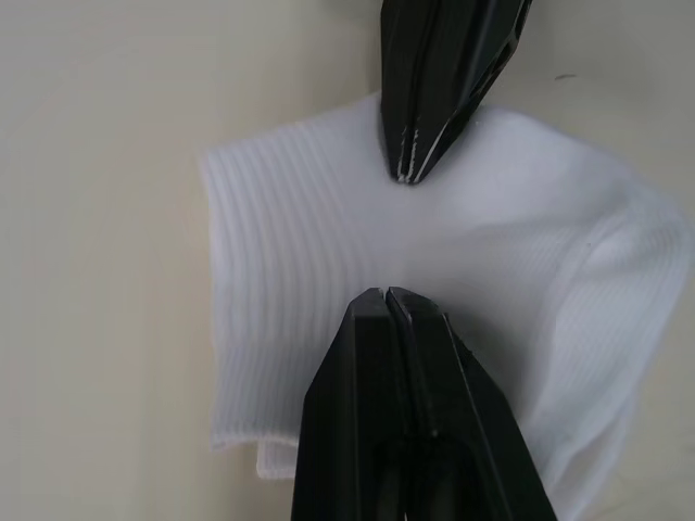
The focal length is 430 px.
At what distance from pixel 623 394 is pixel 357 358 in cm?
5.2

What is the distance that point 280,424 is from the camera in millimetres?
83

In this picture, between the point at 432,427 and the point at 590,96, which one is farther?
the point at 590,96

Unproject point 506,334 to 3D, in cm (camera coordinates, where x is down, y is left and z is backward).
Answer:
(1.5, -3.1, -8.5)

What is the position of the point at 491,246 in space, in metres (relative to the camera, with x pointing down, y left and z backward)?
(-0.003, -0.032, -0.099)

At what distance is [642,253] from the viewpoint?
3.40 inches

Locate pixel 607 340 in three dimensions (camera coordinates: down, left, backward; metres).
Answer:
(0.015, -0.049, -0.081)

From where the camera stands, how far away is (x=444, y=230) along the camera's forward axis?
10.5 centimetres

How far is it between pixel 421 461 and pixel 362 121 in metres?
0.084

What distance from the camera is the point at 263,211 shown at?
101 millimetres

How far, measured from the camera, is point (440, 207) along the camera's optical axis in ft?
0.352

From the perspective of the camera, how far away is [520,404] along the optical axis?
7.8 centimetres

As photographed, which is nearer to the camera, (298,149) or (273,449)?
(273,449)

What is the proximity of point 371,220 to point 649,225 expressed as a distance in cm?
5.9

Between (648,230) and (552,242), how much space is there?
19 millimetres

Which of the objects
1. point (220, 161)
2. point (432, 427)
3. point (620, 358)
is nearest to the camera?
point (432, 427)

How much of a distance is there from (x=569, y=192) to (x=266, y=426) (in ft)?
0.276

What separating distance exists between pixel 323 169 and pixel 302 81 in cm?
5.3

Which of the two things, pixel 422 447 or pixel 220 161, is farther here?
pixel 220 161

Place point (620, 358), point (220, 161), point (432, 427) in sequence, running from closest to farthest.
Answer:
point (432, 427) → point (620, 358) → point (220, 161)

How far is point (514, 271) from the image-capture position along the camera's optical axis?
92 millimetres

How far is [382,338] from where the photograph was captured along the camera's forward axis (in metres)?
0.070

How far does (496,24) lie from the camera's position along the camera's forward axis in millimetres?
98
